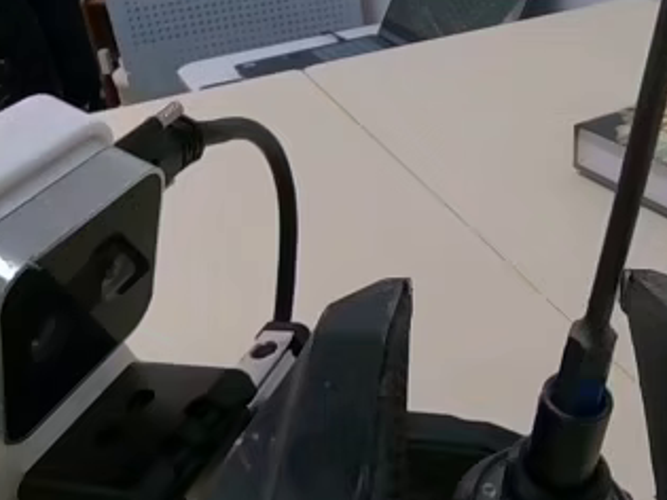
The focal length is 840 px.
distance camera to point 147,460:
166 mm.
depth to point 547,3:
1152 mm.
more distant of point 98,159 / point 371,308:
Point 98,159.
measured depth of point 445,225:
527 mm.
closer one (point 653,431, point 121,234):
Point 653,431.
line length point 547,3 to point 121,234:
1105 mm.
